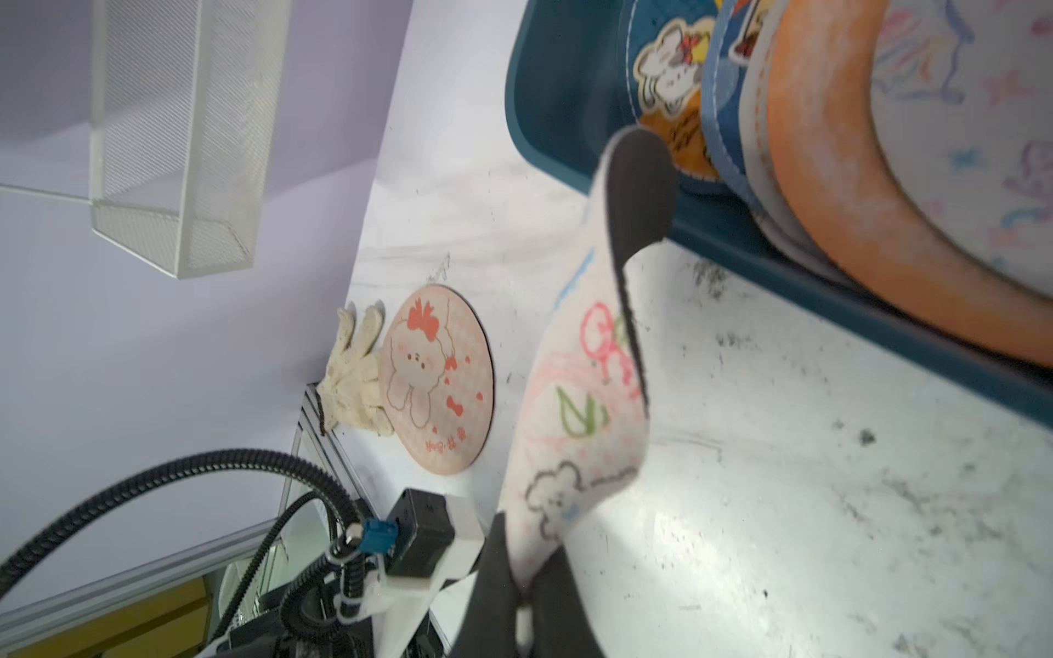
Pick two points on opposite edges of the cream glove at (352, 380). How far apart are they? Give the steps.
Physical span ≈ 15.4 cm
Opposite edges: (347, 304), (356, 428)
Span in pixels = √((356 - 347)² + (428 - 304)²) = 124 px
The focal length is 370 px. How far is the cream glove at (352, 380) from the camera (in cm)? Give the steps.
Distance from the camera = focal length · physical span / span in pixels = 370 · 15.4 / 124 = 46.0 cm
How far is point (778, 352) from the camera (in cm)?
19.1
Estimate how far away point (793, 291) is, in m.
0.127
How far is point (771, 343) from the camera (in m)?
0.193
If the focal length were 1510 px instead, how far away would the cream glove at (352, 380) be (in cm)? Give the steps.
Distance from the camera = focal length · physical span / span in pixels = 1510 · 15.4 / 124 = 187.5 cm
